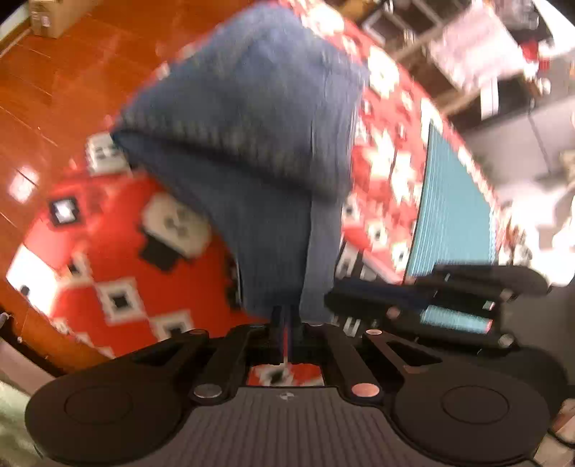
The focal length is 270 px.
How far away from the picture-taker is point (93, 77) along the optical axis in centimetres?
14.9

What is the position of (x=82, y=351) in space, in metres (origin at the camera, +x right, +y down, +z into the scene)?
(-0.141, 0.070, 0.134)

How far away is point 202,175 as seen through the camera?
167mm

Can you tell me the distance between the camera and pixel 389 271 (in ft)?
0.906

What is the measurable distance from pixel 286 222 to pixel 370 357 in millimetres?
117

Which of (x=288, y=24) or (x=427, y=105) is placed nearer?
(x=288, y=24)

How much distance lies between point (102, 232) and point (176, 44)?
0.196 m

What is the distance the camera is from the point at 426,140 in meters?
0.364

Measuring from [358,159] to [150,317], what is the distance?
0.253 m

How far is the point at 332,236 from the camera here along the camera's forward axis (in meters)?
0.197

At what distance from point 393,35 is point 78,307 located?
1966mm

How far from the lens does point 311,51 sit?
21.8cm

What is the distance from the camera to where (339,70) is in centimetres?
23.4

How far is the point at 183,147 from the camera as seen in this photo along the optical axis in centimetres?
16.0

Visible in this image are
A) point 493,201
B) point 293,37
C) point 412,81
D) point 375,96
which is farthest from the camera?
point 493,201

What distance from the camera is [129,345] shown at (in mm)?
151

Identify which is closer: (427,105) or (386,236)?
(386,236)

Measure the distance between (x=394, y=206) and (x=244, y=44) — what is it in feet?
0.776

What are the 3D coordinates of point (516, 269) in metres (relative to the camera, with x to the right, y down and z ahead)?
(0.124, 0.011, 0.105)

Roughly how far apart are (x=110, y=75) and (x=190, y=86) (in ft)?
0.304

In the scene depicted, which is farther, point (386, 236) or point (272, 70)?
point (386, 236)

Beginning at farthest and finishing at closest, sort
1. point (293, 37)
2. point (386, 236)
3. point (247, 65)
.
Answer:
point (386, 236), point (293, 37), point (247, 65)

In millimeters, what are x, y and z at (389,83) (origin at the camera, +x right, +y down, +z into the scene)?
(161, -265, 344)
